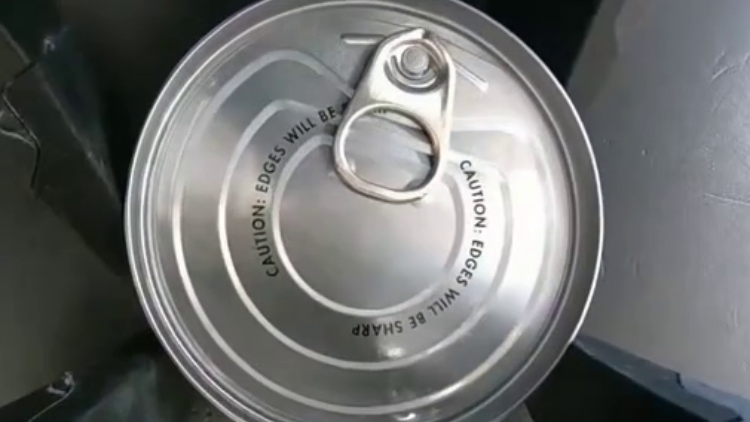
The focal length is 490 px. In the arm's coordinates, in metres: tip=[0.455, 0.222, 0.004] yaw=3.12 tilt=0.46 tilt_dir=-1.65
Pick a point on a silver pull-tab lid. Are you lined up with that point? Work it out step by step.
Silver pull-tab lid: pixel (406, 85)
Going straight down, the gripper lands at: (367, 341)
Error right in the image ≈ 0.003 m
Error up in the image ≈ 0.046 m
Image right, in the arm's axes = (cos(yaw), sin(yaw)) = (cos(3.12), sin(3.12)) = (-1.000, 0.022)
Image up, in the arm's axes = (-sin(yaw), cos(yaw)) = (-0.022, -1.000)
Move = error right × image right + error up × image up = 0.003 × (-1.000, 0.022) + 0.046 × (-0.022, -1.000) = (-0.004, -0.046) m
New position = tip + move = (0.455, 0.222) + (-0.004, -0.046) = (0.451, 0.176) m
Length of the move = √((-0.004)² + (-0.046)²) = 0.046 m
Lined up (within 0.02 m)? 0.046 ≥ 0.02, so no
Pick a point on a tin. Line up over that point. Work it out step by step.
Tin: pixel (363, 223)
Going straight down, the gripper lands at: (367, 341)
Error right in the image ≈ -0.004 m
Error up in the image ≈ 0.022 m
Image right, in the arm's axes = (cos(yaw), sin(yaw)) = (cos(3.12), sin(3.12)) = (-1.000, 0.022)
Image up, in the arm's axes = (-sin(yaw), cos(yaw)) = (-0.022, -1.000)
Move = error right × image right + error up × image up = -0.004 × (-1.000, 0.022) + 0.022 × (-0.022, -1.000) = (0.004, -0.022) m
New position = tip + move = (0.455, 0.222) + (0.004, -0.022) = (0.459, 0.200) m
Length of the move = √(0.004² + (-0.022)²) = 0.022 m
Lined up to begin with (within 0.02 m)? 0.022 ≥ 0.02, so no
